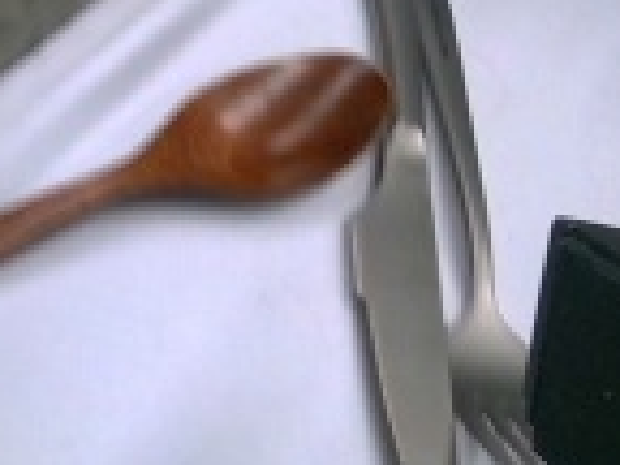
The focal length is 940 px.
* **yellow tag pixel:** No yellow tag in this image
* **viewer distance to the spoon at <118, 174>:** 225 millimeters
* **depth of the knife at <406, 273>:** 240 millimeters
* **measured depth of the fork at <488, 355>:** 232 millimeters
